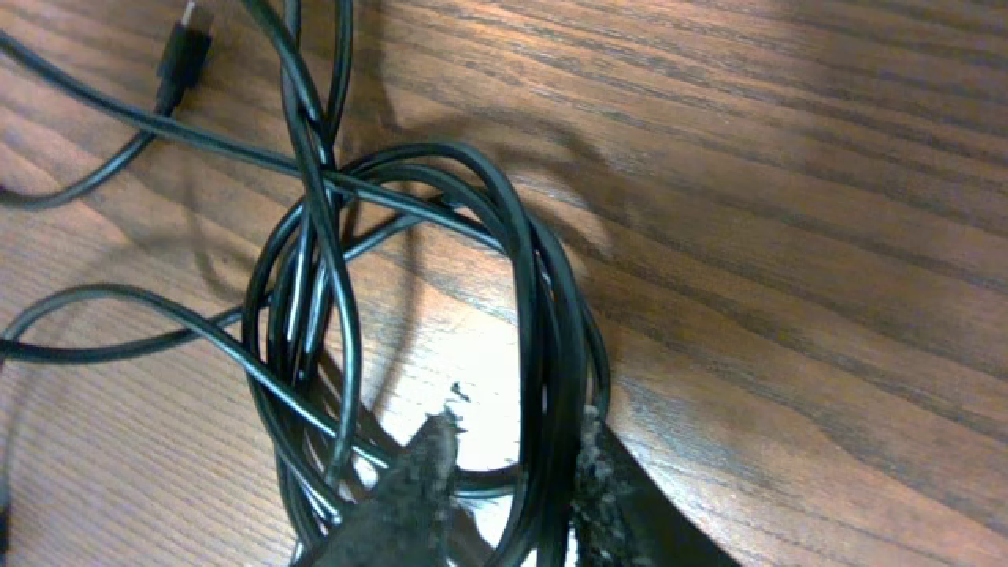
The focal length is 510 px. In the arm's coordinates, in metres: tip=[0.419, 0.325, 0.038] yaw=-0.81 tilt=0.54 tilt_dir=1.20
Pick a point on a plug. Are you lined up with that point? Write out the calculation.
Plug: at (186, 57)
Where the gripper would land: (503, 462)
Gap right in the image ≈ -0.111 m
Gap up in the image ≈ 0.108 m
Image right, in the arm's axes = (cos(yaw), sin(yaw)) = (cos(-0.81), sin(-0.81)) = (0.689, -0.724)
Image up, in the arm's axes = (-sin(yaw), cos(yaw)) = (0.724, 0.689)
Move = gap right × image right + gap up × image up = -0.111 × (0.689, -0.724) + 0.108 × (0.724, 0.689) = (0.002, 0.155) m
New position = tip + move = (0.419, 0.325) + (0.002, 0.155) = (0.421, 0.480) m
Distance to move = √(0.002² + 0.155²) = 0.155 m
Lined up (within 0.02 m)? 0.155 ≥ 0.02, so no
